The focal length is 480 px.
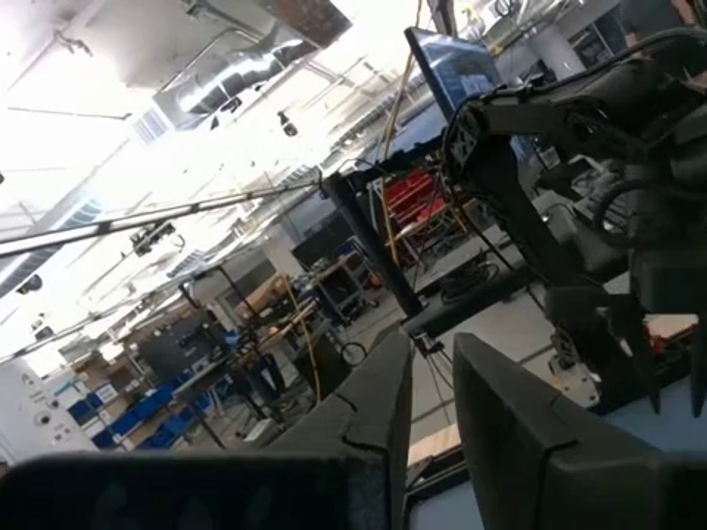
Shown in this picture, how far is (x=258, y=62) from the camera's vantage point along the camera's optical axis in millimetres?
3798

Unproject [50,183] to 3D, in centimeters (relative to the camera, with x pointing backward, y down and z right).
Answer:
(-391.6, -64.3, -237.2)

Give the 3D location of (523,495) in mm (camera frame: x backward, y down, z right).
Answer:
(-63, 31, 23)

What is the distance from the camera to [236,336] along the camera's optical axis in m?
4.944

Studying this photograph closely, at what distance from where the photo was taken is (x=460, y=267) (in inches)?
44.86

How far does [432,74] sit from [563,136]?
1.747 feet

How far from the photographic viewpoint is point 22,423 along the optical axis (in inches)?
208.53

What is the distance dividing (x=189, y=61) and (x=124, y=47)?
0.605 m

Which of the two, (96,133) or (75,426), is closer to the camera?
(96,133)

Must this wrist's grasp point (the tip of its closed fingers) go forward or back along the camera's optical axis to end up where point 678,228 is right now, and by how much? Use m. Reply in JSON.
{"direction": "forward", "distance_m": 0.224}

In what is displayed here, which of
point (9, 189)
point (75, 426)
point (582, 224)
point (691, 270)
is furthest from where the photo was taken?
point (75, 426)

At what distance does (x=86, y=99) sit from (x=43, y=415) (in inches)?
149.20

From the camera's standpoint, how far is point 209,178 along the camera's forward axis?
5010mm

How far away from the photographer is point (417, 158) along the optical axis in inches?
47.98

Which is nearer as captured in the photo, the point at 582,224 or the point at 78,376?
the point at 582,224

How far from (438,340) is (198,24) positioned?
3.133m

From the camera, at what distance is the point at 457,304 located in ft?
3.481

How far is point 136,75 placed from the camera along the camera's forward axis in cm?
346.7

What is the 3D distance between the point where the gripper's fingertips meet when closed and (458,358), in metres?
0.015

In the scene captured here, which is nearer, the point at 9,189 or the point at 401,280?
the point at 401,280

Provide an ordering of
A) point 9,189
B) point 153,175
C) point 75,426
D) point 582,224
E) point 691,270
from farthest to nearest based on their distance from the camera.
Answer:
point 75,426 > point 153,175 > point 9,189 > point 582,224 > point 691,270

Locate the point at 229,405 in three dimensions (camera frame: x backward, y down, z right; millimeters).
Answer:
(-4984, 1448, -1267)

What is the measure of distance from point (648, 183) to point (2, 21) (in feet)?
10.240

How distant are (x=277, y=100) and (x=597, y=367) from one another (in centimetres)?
485.2

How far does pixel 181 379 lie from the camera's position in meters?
4.592

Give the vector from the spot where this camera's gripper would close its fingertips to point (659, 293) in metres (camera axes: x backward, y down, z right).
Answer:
(-0.233, 0.002, 0.213)

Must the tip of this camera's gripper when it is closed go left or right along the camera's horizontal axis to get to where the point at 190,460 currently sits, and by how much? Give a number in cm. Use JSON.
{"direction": "left", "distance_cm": 3.0}
